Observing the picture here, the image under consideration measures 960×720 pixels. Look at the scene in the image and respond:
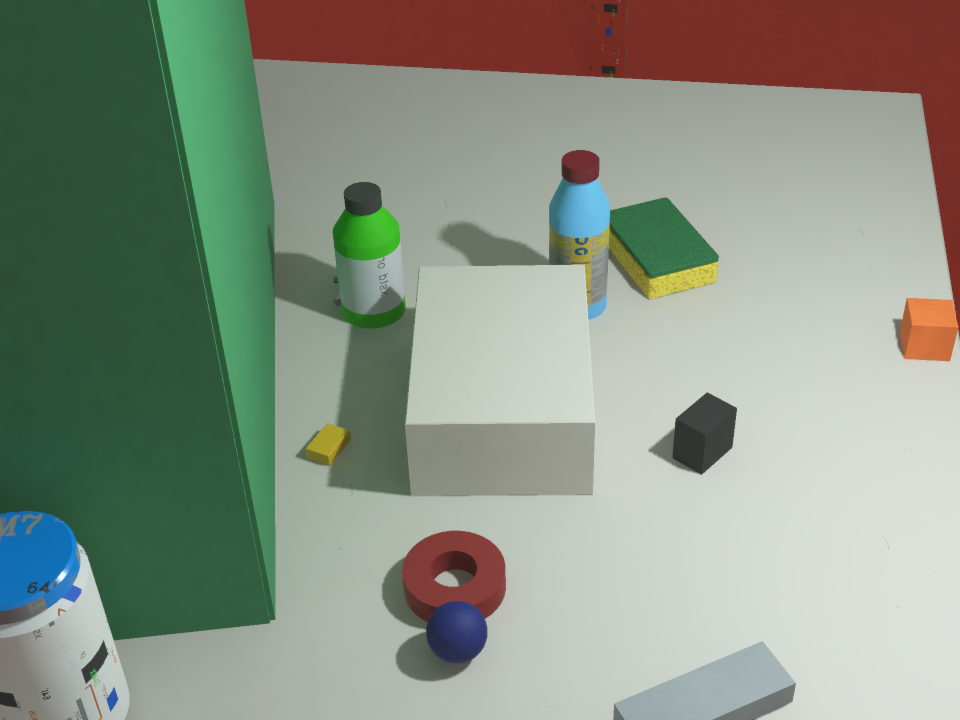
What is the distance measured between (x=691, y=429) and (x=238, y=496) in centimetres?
34.2

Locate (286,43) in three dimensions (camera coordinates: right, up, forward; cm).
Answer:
(-42.6, 69.6, 304.6)

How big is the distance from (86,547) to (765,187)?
29.30 inches

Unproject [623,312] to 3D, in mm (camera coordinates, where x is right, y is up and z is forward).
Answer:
(122, 40, 1177)

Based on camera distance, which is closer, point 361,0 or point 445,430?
point 445,430

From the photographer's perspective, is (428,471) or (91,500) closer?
(91,500)

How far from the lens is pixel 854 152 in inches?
53.62

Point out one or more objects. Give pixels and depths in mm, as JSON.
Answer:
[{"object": "bottle", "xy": [368, 259], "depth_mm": 1125}]

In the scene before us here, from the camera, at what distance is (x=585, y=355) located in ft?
3.352

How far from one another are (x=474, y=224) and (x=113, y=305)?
1.896 feet

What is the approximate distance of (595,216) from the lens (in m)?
1.107

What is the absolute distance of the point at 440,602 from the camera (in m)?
0.914

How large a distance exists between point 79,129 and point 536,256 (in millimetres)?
615

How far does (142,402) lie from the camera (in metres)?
0.795

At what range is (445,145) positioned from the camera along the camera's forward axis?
1.395m

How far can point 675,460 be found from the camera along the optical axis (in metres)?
1.037

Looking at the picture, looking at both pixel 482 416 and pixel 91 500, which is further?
pixel 482 416

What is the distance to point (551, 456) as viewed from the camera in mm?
988
